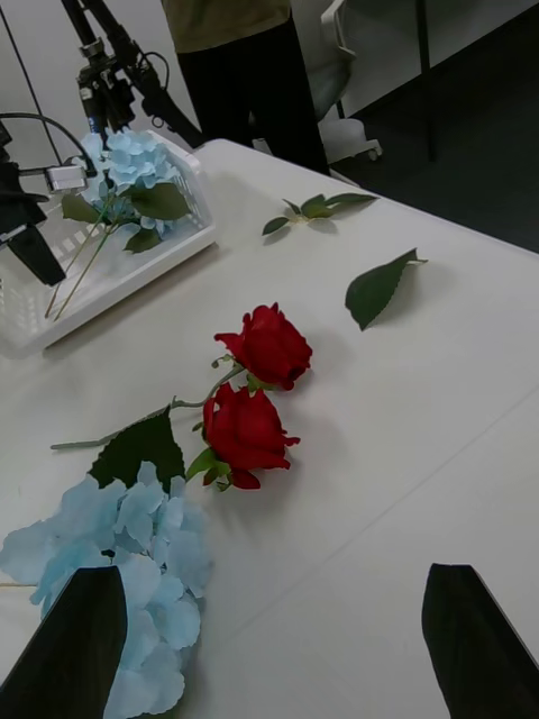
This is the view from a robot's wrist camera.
**Taking the red bloom at (268, 345) as the fixed target, in which direction, right or left, must the thin stiff green stem at (92, 443) travel within the frame?
a. left b. right**
b.

**Is the width of the red bloom at (268, 345) shorter than 45 millimeters?
a. No b. Yes**
a.

